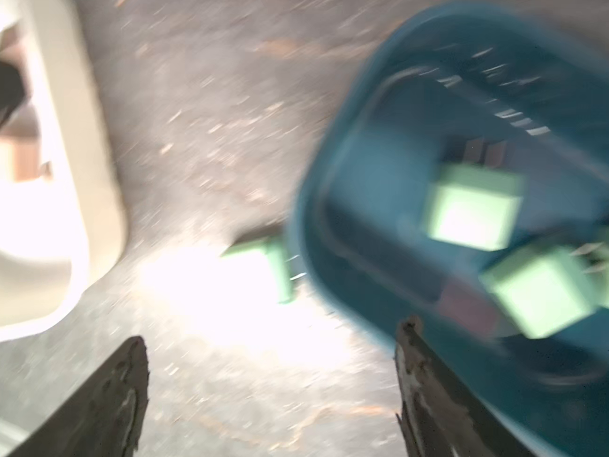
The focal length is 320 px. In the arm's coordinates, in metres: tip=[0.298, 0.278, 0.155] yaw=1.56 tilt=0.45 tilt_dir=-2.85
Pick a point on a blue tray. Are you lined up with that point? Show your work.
Blue tray: pixel (470, 74)
Going straight down, the gripper lands at: (298, 249)
Offset right in the picture ≈ 0.112 m
Offset up in the picture ≈ 0.114 m
Picture right, in the arm's axes = (cos(yaw), sin(yaw)) = (cos(1.56), sin(1.56)) = (0.011, 1.000)
Picture up, in the arm's axes = (-sin(yaw), cos(yaw)) = (-1.000, 0.011)
Move = offset right × picture right + offset up × picture up = 0.112 × (0.011, 1.000) + 0.114 × (-1.000, 0.011) = (-0.113, 0.113) m
New position = tip + move = (0.298, 0.278) + (-0.113, 0.113) = (0.185, 0.391) m
Length of the move = √((-0.113)² + 0.113²) = 0.160 m
Lined up (within 0.02 m)? 0.160 ≥ 0.02, so no
